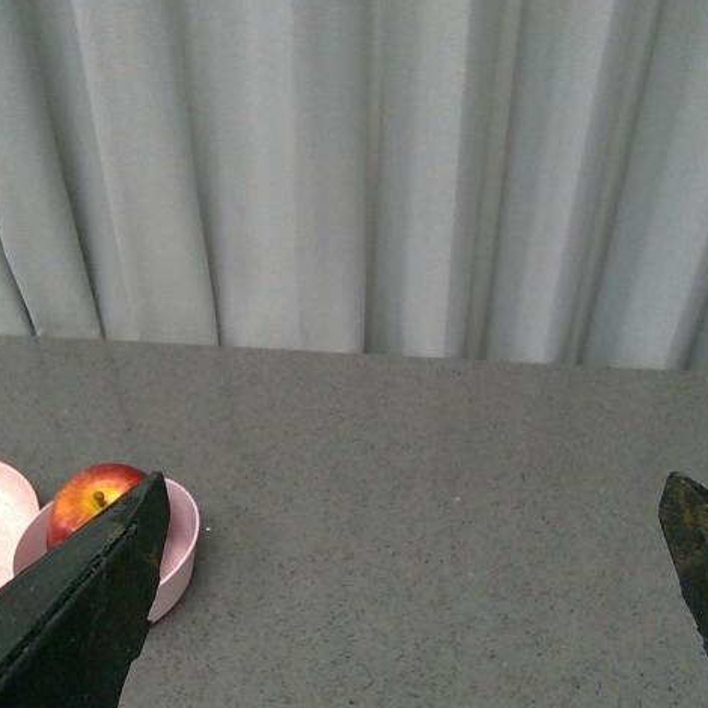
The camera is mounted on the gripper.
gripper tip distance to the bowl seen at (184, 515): 0.35 m
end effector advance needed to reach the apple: 0.21 m
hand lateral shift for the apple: left 0.17 m
